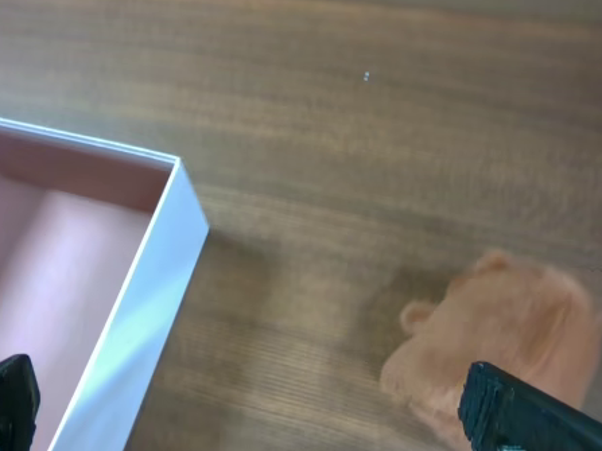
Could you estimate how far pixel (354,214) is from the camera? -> Pixel (354,214) sits about 33.0 centimeters away.
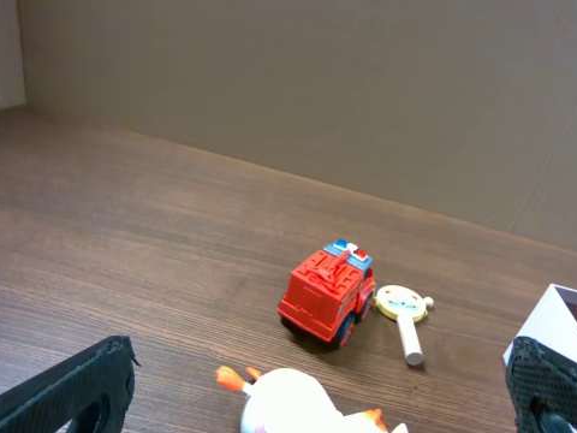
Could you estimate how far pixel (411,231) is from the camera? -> Pixel (411,231) sits about 53.9 centimeters away.
